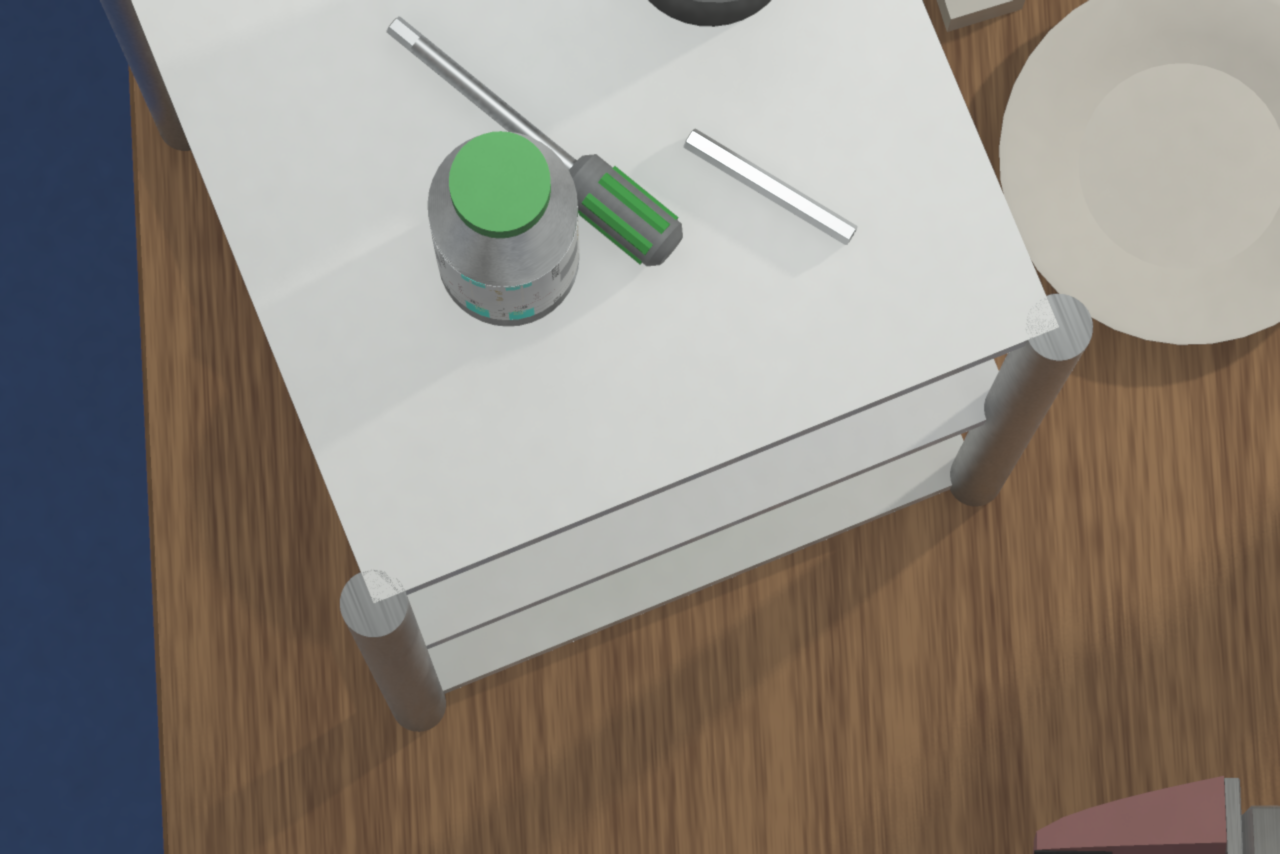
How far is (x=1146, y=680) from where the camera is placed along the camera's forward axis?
2.18 m

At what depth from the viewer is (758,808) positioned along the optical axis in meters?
2.17

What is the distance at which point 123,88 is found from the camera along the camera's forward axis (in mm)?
2915

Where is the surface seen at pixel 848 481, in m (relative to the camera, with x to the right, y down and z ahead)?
(0.081, 0.021, 2.172)

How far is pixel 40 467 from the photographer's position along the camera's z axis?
9.478ft

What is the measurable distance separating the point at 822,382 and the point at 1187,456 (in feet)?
1.46

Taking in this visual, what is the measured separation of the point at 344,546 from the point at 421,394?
0.42m

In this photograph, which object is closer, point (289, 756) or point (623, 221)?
point (623, 221)

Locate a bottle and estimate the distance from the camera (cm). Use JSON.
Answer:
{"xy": [505, 228], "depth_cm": 163.8}

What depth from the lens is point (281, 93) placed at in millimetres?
1786

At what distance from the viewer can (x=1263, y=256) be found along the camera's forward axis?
2.19 meters

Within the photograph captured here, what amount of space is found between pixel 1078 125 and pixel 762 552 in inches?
8.36

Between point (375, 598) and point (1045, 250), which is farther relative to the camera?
point (1045, 250)

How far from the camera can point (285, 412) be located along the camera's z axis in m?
2.19

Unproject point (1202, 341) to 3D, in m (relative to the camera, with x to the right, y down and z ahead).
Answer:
(0.220, -0.033, 2.174)

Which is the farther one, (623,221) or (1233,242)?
(1233,242)

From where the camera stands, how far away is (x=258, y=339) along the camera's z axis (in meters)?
2.19

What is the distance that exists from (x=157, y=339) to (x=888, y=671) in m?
0.32
